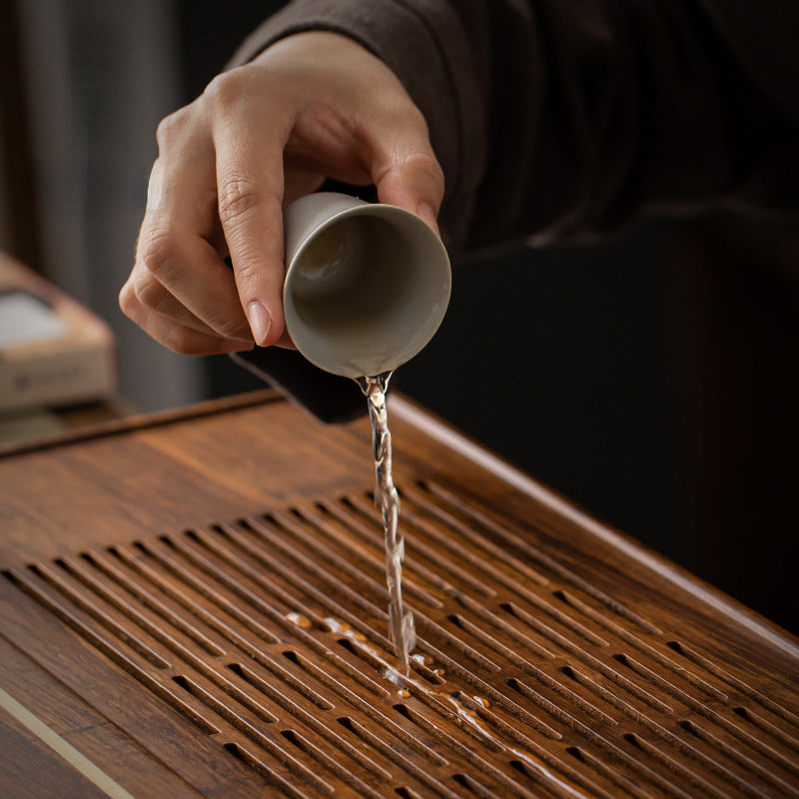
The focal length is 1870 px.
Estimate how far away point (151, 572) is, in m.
0.73
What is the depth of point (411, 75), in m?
0.74
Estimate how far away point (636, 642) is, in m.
0.68
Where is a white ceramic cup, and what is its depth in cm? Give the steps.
Location: (361, 284)
Endpoints: (325, 192), (395, 368)
Apparent size = sqrt((395 - 325)**2 + (368 - 192)**2) = 189 px
Real size ~ 6.6 cm
Distance from the camera = focal length * real size / apparent size = 1870 * 6.6 / 189 = 65.3 cm
